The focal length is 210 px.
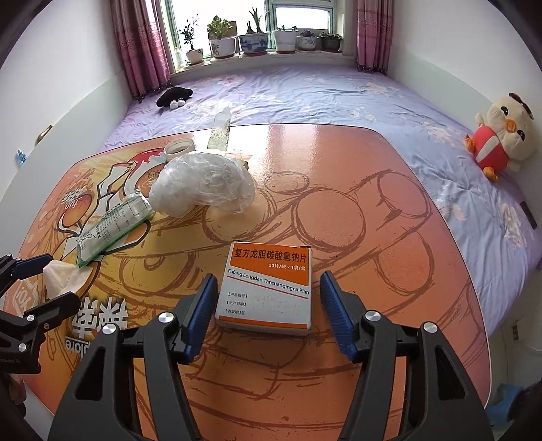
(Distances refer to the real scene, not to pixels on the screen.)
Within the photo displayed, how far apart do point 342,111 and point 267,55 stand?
2.976ft

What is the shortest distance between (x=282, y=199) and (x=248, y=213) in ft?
0.101

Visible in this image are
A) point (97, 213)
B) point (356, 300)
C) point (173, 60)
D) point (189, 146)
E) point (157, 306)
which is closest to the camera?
point (356, 300)

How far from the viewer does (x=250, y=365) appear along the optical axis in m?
0.094

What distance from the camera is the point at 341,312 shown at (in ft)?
0.256

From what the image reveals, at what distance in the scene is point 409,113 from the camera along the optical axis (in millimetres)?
877

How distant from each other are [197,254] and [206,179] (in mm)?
53

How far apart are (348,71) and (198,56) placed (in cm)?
118.3

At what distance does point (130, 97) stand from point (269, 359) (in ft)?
5.603

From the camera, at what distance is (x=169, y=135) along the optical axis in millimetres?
268

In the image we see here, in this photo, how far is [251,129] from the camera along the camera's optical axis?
259 millimetres

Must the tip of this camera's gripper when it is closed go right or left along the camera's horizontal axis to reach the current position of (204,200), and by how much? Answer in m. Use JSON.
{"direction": "left", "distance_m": 0.049}

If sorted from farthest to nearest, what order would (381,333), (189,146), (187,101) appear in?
1. (187,101)
2. (189,146)
3. (381,333)

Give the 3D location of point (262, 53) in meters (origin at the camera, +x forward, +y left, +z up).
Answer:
(1.193, 0.060, 1.287)

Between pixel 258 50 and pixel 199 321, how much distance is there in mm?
1709

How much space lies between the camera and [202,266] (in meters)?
0.134

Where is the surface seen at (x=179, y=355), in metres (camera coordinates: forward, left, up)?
(0.058, 0.032, -0.047)

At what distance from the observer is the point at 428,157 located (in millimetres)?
625

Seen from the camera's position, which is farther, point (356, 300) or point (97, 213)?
point (97, 213)

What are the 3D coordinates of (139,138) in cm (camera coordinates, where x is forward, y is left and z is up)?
(82.0, 65.1, 41.9)

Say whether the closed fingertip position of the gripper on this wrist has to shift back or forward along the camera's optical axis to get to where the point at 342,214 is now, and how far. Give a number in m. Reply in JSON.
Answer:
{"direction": "forward", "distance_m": 0.031}

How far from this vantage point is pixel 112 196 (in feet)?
0.612

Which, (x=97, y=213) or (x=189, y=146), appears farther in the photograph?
(x=189, y=146)

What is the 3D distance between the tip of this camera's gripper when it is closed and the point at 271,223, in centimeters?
4.5

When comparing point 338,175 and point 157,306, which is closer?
point 157,306

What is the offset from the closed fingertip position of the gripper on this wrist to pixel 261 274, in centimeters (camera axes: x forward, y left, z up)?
(-2.0, 0.6, 0.9)

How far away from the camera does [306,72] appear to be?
4.043ft
